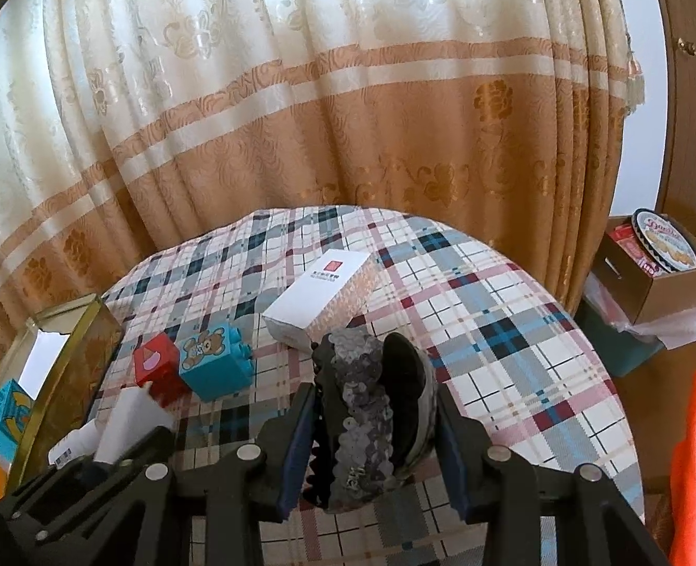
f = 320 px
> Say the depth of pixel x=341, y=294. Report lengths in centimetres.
It's roughly 20.1 centimetres from the lens.
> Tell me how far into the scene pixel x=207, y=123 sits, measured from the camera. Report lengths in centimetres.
That's 35.9 centimetres.
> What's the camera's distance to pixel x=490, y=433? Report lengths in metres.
About 0.122 metres.
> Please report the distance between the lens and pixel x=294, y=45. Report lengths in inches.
The camera is 13.6 inches from pixel x=294, y=45.
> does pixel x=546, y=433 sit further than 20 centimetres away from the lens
no
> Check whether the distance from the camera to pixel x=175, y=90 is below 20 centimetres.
no
